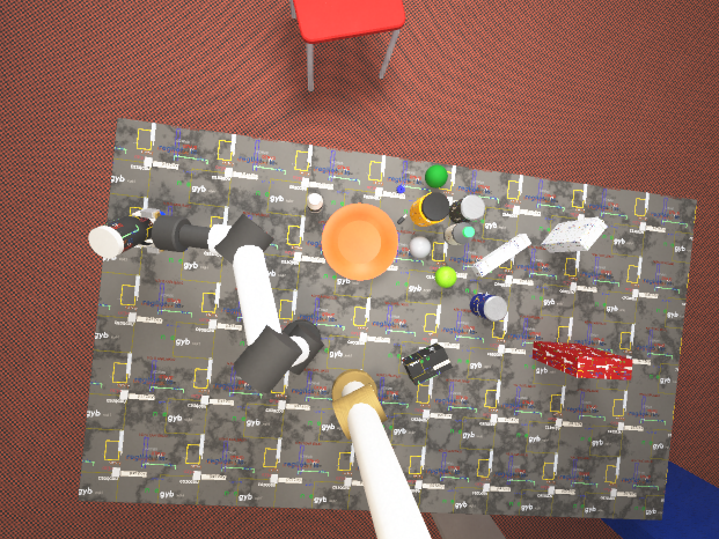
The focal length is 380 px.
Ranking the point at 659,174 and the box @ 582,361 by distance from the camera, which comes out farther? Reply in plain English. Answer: The point at 659,174, I'd say.
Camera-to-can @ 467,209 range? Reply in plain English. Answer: 43.0 inches.
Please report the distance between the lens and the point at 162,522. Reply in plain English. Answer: Around 76.1 inches.
